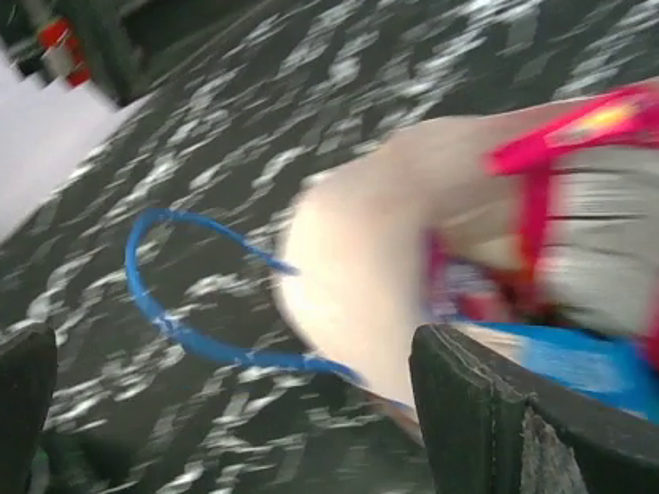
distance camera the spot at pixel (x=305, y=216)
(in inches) 12.3
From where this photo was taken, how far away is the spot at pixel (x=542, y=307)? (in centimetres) 40.4
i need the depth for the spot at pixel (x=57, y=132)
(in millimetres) 717
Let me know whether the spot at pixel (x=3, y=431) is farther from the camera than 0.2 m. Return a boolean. false
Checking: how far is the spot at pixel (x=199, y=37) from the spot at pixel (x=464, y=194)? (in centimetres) 18.6
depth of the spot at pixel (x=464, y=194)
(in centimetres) 33.5
